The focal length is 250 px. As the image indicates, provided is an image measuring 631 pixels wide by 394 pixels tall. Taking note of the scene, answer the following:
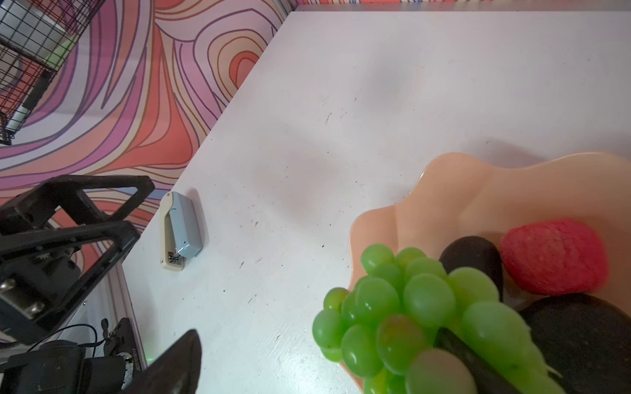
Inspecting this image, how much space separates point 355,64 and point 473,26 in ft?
0.558

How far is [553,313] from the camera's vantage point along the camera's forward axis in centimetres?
15.5

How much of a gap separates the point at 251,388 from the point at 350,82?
43.8 centimetres

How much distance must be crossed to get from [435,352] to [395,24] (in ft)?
1.536

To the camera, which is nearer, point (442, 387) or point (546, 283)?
point (442, 387)

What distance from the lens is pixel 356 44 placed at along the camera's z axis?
44.1 cm

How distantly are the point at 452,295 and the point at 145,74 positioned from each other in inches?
25.98

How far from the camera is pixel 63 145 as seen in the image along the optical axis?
48.6 cm

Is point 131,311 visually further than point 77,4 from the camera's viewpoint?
Yes

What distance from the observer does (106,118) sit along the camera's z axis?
0.512m

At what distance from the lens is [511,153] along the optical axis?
0.255 meters

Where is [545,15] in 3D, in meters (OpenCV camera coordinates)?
(0.267, -0.197, 0.291)

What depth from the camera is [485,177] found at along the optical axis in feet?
0.690

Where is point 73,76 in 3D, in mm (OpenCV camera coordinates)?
(-451, -210, 457)

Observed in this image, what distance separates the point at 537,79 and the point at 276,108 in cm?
39.0

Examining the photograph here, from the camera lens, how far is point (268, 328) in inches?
12.59

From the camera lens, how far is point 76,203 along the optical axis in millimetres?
235

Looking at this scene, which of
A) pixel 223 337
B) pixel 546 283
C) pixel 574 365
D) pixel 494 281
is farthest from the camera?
pixel 223 337

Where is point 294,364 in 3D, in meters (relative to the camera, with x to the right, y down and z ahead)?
(-0.025, 0.186, 0.286)

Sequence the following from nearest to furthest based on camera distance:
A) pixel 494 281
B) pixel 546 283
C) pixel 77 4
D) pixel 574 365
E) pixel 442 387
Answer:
pixel 442 387 < pixel 574 365 < pixel 546 283 < pixel 494 281 < pixel 77 4

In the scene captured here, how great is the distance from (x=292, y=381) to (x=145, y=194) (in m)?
0.254

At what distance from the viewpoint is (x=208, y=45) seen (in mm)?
578

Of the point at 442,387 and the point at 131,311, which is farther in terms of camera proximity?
the point at 131,311
